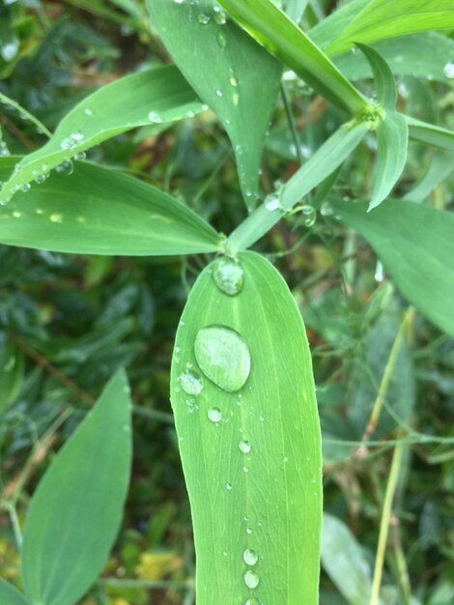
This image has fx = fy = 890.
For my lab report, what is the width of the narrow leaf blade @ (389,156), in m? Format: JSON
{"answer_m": 0.004}
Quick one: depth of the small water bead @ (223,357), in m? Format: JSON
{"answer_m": 0.116}
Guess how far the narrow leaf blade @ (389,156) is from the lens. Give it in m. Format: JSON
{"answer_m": 0.119}
